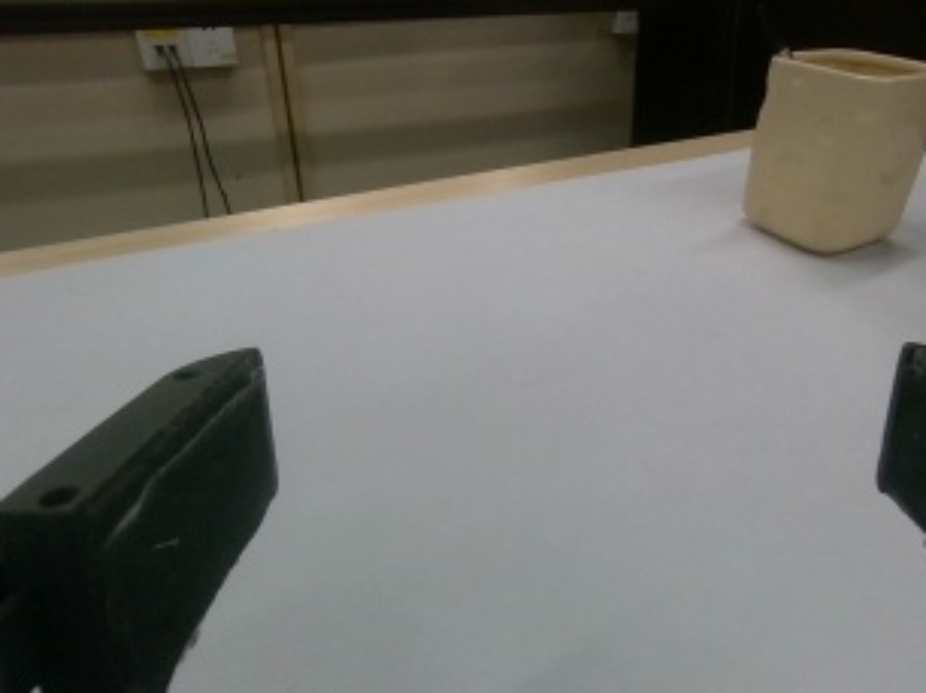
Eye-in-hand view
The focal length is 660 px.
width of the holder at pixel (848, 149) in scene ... 9.7 centimetres
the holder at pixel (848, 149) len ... 13.6 centimetres
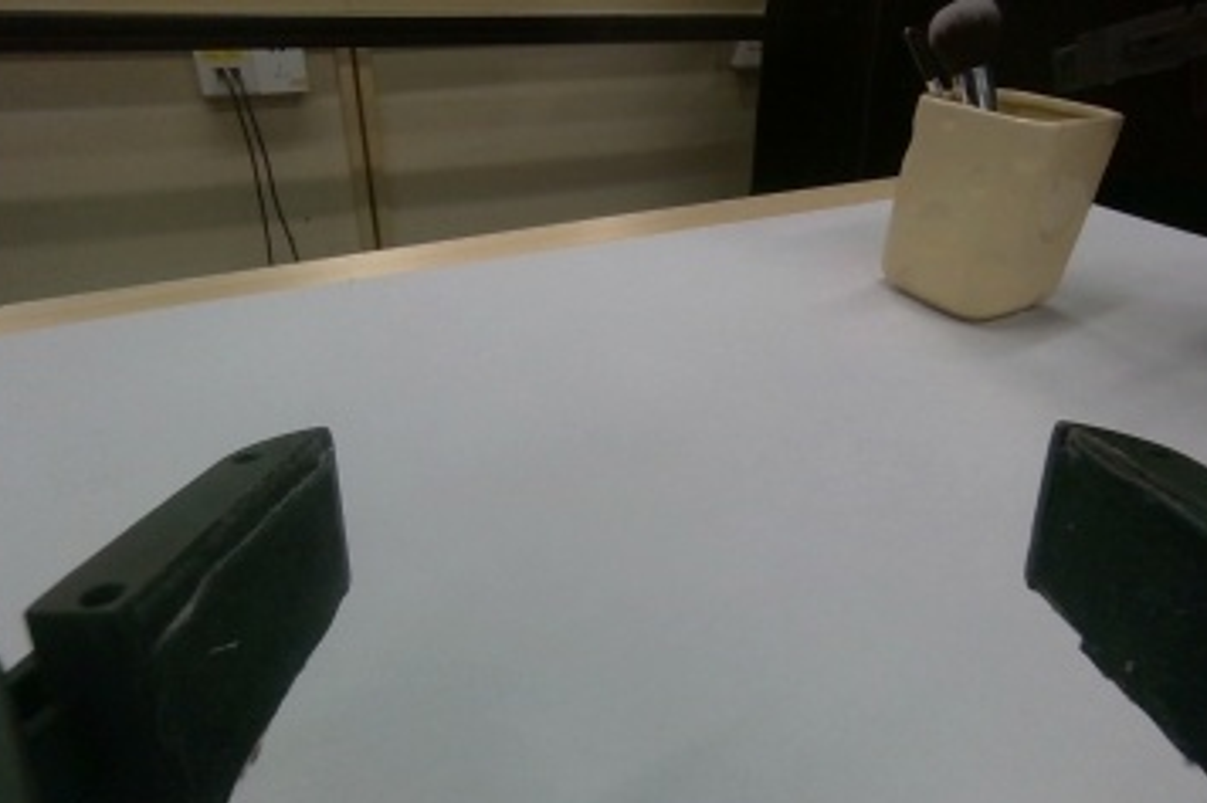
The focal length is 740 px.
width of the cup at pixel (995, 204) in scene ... 9.7 centimetres
